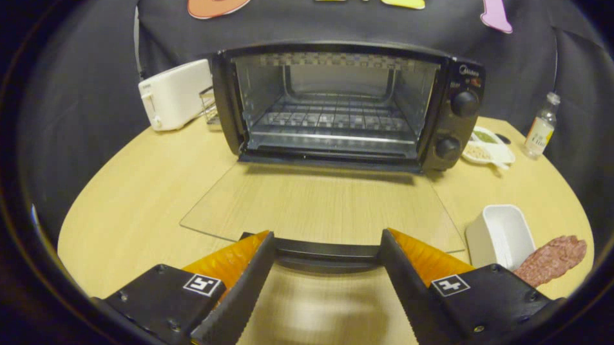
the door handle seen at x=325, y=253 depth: 15 centimetres
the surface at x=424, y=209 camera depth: 22 centimetres
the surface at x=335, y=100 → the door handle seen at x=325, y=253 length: 35 centimetres
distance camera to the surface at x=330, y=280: 16 centimetres
